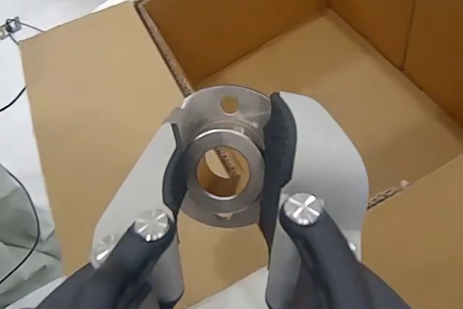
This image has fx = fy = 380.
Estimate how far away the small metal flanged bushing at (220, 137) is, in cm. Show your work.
Physical span ~ 4.9 cm
Opposite edges: (220, 86), (220, 226)
Apparent span = 226 - 86 = 140 px
Distance = focal length * physical span / apparent span = 380 * 4.9 / 140 = 13.3 cm
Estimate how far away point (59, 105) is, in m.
0.322
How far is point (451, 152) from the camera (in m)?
0.371
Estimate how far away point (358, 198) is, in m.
0.094
